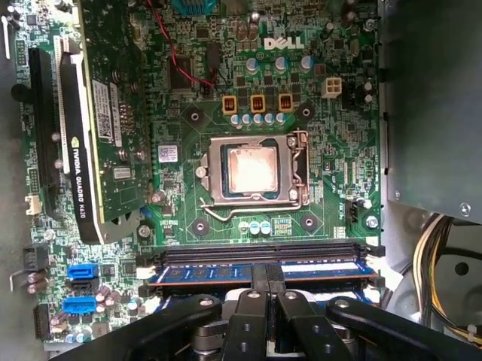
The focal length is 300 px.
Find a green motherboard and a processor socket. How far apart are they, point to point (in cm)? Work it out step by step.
Green motherboard: pixel (258, 152), depth ≈ 19.8 cm
Processor socket: pixel (257, 169), depth ≈ 19.9 cm
Gap across the image ≈ 1.1 cm
Depth gap = 19.9 - 19.8 = 0.1 cm
Distance = sqrt(gap across the image^2 + depth gap^2) = sqrt(1.1^2 + 0.1^2) = 1.1 cm
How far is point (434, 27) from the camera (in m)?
0.154
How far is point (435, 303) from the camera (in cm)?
20.9
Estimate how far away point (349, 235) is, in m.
0.206
